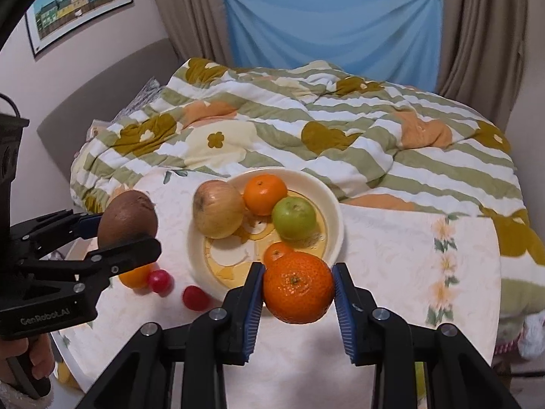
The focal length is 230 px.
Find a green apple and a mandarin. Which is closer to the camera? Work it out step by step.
Green apple: at (293, 215), depth ≈ 25.5 cm
Mandarin: at (297, 281), depth ≈ 10.0 cm
Compare the depths: 10.0 < 25.5
Closer to the camera: mandarin
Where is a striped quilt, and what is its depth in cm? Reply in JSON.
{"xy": [386, 144], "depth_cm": 62.1}
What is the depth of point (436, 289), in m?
0.229
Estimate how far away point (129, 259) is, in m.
0.108
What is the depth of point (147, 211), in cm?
13.3
